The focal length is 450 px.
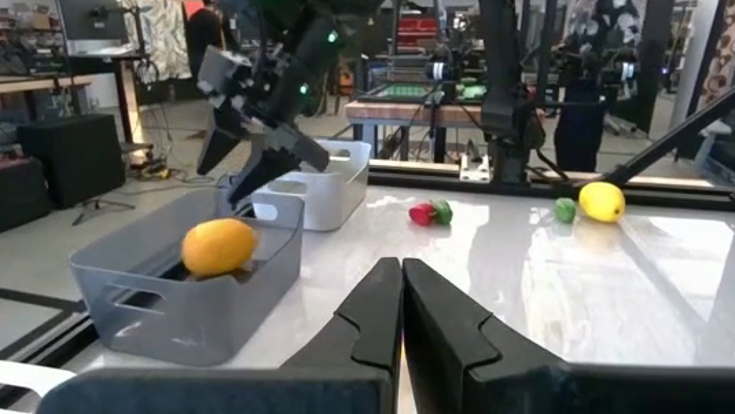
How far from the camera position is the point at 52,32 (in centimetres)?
343.4

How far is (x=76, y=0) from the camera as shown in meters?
3.33

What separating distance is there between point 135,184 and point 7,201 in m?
0.91

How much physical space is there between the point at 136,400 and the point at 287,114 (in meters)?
0.41

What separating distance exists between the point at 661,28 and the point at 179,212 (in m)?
4.67

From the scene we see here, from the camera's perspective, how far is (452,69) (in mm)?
1730

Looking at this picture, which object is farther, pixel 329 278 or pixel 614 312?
pixel 329 278

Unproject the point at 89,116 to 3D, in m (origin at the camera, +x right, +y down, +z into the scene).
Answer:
(-2.002, -0.654, 3.163)

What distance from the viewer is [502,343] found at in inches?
2.58

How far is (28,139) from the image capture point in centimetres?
291.9

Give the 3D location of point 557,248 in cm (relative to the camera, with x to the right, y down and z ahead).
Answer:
(23.1, 5.0, 54.4)

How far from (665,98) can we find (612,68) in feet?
10.42

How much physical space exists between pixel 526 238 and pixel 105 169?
3471 mm

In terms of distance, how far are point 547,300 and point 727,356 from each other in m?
0.14

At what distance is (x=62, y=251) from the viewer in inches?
95.58

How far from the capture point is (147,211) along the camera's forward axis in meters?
3.00

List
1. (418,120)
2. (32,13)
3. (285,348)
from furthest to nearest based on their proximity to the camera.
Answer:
(32,13) > (418,120) > (285,348)

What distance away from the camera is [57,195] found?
2975 millimetres

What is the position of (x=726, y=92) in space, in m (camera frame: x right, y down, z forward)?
(0.503, -0.160, 0.619)

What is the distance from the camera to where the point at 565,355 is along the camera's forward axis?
36.1 centimetres

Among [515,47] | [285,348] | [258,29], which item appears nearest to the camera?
[285,348]

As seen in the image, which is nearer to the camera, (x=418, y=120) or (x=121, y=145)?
(x=418, y=120)
